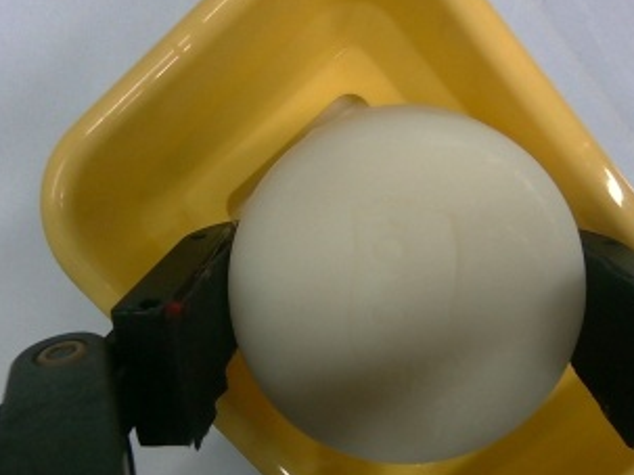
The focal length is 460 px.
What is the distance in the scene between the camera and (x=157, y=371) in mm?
68

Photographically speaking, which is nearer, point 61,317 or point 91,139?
point 91,139

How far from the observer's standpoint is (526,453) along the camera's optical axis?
0.110 meters

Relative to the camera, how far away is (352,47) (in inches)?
4.39

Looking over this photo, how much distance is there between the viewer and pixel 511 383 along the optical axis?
69 millimetres

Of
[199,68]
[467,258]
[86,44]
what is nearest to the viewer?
[467,258]

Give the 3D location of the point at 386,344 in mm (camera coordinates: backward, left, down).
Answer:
(-70, -11, 17)

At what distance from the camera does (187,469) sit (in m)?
0.138

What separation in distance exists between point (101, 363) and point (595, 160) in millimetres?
92

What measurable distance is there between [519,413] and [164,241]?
0.297 ft

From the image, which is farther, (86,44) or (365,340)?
(86,44)

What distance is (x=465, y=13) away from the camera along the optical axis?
0.082 meters

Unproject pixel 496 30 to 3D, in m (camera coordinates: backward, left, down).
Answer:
(-0.082, -0.034, -0.039)

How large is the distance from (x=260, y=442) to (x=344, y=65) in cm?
9.1

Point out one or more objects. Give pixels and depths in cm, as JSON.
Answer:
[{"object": "cream-white ball", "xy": [404, 277], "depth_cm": 6.8}, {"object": "yellow rectangular tray", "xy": [153, 147], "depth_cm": 9.9}]

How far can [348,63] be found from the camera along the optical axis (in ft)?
0.371

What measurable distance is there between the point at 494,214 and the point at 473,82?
40 millimetres

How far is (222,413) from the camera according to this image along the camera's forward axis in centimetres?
9.5
